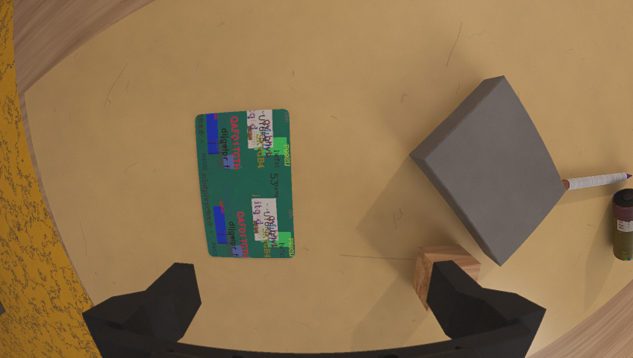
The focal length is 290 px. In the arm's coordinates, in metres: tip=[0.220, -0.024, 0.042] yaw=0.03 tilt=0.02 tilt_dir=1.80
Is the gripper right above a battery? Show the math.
Battery: at (622, 224)
Spot straight below the gripper: (313, 235)
Offset right in the picture ≈ 0.270 m
Offset up in the picture ≈ -0.005 m (as if seen from straight overhead; perspective puts the point's pixel above the landing spot)
Picture right, in the arm's axes = (cos(yaw), sin(yaw)) = (cos(0.03), sin(0.03)) = (1.000, 0.030)
Picture up, in the arm's axes = (-sin(yaw), cos(yaw)) = (-0.030, 1.000)
Move = offset right × picture right + offset up × picture up = 0.270 × (1.000, 0.030) + (-0.005) × (-0.030, 1.000) = (0.270, 0.003) m
Target = tip + move = (0.220, -0.024) + (0.270, 0.003) = (0.490, -0.021) m
Length of the move = √(0.270² + 0.003²) = 0.270 m
Lined up (within 0.02 m)? 0.270 ≥ 0.02, so no
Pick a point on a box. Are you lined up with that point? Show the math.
Box: at (492, 168)
Spot straight below the gripper: (313, 235)
Offset right in the picture ≈ 0.096 m
Offset up in the picture ≈ 0.043 m
Picture right, in the arm's axes = (cos(yaw), sin(yaw)) = (cos(0.03), sin(0.03)) = (1.000, 0.030)
Picture up, in the arm's axes = (-sin(yaw), cos(yaw)) = (-0.030, 1.000)
Move = offset right × picture right + offset up × picture up = 0.096 × (1.000, 0.030) + 0.043 × (-0.030, 1.000) = (0.095, 0.046) m
Target = tip + move = (0.220, -0.024) + (0.095, 0.046) = (0.315, 0.022) m
Length of the move = √(0.095² + 0.046²) = 0.106 m
Lined up (within 0.02 m)? 0.106 ≥ 0.02, so no
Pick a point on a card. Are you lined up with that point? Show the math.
Card: at (246, 183)
Spot straight below the gripper: (313, 235)
Offset right in the picture ≈ -0.037 m
Offset up in the picture ≈ 0.032 m
Picture right, in the arm's axes = (cos(yaw), sin(yaw)) = (cos(0.03), sin(0.03)) = (1.000, 0.030)
Picture up, in the arm's axes = (-sin(yaw), cos(yaw)) = (-0.030, 1.000)
Move = offset right × picture right + offset up × picture up = -0.037 × (1.000, 0.030) + 0.032 × (-0.030, 1.000) = (-0.038, 0.031) m
Target = tip + move = (0.220, -0.024) + (-0.038, 0.031) = (0.182, 0.007) m
Length of the move = √((-0.038)² + 0.031²) = 0.049 m
Lined up (within 0.02 m)? 0.049 ≥ 0.02, so no
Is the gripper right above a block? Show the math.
Block: at (437, 255)
Spot straight below the gripper: (313, 235)
Offset right in the picture ≈ 0.072 m
Offset up in the picture ≈ -0.009 m
Picture right, in the arm's axes = (cos(yaw), sin(yaw)) = (cos(0.03), sin(0.03)) = (1.000, 0.030)
Picture up, in the arm's axes = (-sin(yaw), cos(yaw)) = (-0.030, 1.000)
Move = offset right × picture right + offset up × picture up = 0.072 × (1.000, 0.030) + (-0.009) × (-0.030, 1.000) = (0.072, -0.007) m
Target = tip + move = (0.220, -0.024) + (0.072, -0.007) = (0.292, -0.031) m
Length of the move = √(0.072² + (-0.007)²) = 0.072 m
Lined up (within 0.02 m)? 0.072 ≥ 0.02, so no
